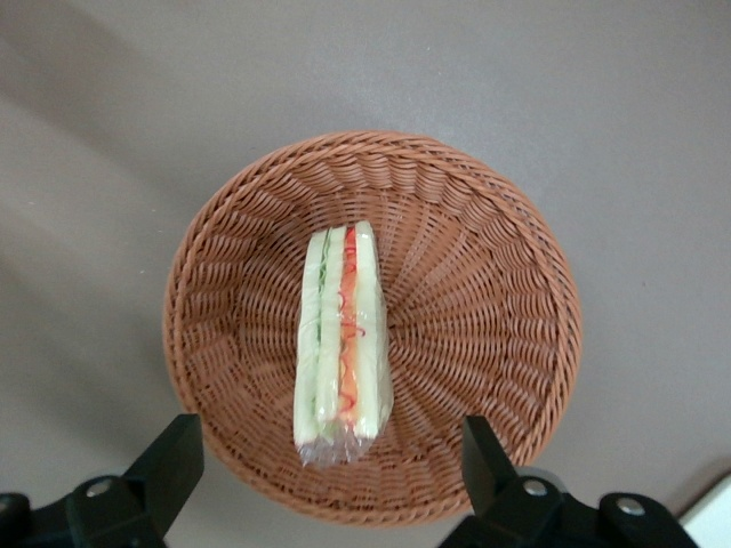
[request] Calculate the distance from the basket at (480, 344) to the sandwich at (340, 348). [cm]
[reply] Around 13.1 cm
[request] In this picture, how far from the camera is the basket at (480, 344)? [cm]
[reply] Around 34.5 cm
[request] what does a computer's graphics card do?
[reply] It renders images and video for the display and can speed up highly parallel computations.
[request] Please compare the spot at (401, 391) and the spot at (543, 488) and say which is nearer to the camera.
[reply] The spot at (543, 488)
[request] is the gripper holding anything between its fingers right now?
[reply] no
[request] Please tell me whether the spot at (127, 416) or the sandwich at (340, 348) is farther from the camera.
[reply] The spot at (127, 416)
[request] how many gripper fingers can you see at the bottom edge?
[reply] two
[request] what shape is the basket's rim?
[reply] round
